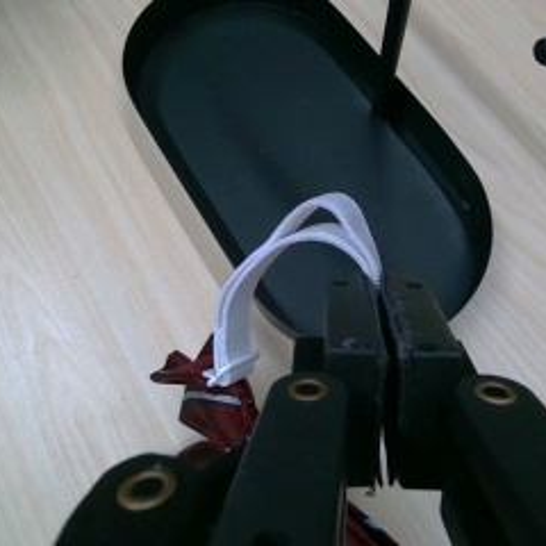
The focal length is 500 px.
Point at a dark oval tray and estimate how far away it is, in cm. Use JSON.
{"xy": [253, 73], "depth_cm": 35.6}
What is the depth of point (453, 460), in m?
0.07
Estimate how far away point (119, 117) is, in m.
0.34
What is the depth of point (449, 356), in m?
0.07
